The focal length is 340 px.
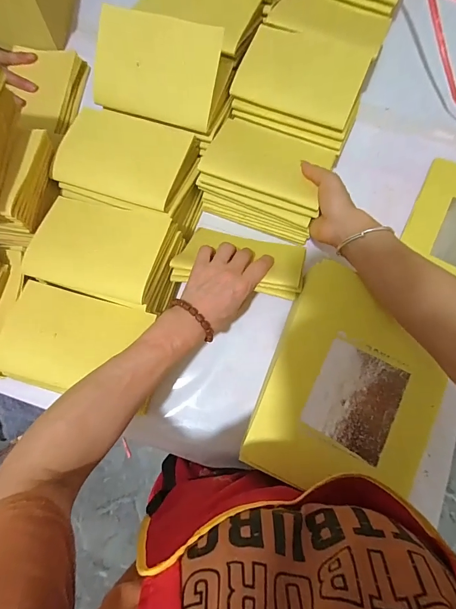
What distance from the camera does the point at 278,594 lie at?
7.27 inches

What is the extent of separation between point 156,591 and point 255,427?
179 mm

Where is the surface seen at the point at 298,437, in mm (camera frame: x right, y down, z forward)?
(72, 136, 350)

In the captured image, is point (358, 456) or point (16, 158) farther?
point (16, 158)

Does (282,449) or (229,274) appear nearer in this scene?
(282,449)

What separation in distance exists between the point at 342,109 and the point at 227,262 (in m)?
0.252

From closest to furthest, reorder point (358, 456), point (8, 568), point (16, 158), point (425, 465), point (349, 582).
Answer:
point (349, 582), point (8, 568), point (358, 456), point (16, 158), point (425, 465)

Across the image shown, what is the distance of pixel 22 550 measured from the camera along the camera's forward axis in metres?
0.204

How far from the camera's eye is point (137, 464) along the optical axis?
1309 mm

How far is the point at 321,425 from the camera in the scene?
1.161 feet

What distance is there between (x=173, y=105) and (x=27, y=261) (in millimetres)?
270

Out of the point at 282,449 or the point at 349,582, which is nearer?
the point at 349,582

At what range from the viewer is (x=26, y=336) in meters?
0.419

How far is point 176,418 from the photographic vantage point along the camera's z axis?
46.6cm

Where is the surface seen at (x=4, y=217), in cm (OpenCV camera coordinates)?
(-25.4, -9.9, 38.9)

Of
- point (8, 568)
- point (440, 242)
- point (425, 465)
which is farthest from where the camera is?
point (440, 242)

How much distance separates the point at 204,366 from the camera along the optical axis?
19.18 inches

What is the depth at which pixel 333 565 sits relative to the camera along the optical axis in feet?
0.615

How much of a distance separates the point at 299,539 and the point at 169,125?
46.2 centimetres

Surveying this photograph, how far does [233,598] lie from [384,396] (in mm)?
252

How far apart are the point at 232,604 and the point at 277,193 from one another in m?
0.405

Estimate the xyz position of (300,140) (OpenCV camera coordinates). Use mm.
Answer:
(100, -224, 469)

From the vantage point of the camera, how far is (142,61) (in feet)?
1.413
